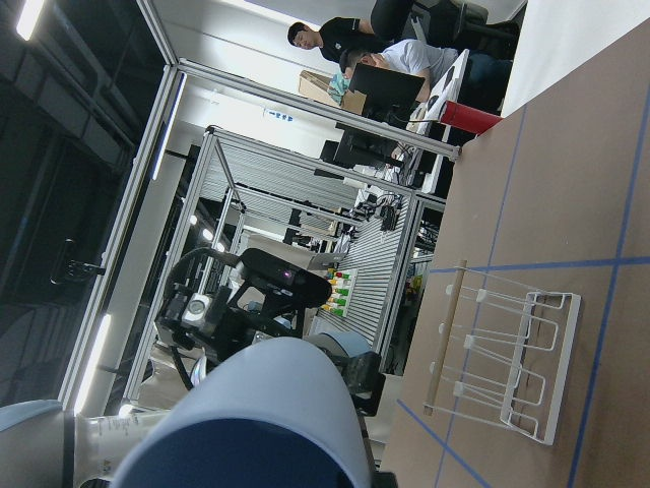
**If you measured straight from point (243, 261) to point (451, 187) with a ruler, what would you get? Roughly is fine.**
118 cm.

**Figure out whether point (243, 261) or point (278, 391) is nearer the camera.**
Point (278, 391).

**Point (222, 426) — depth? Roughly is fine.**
23 cm.

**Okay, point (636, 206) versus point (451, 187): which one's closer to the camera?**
Point (636, 206).

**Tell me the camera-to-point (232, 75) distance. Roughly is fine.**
139 cm.

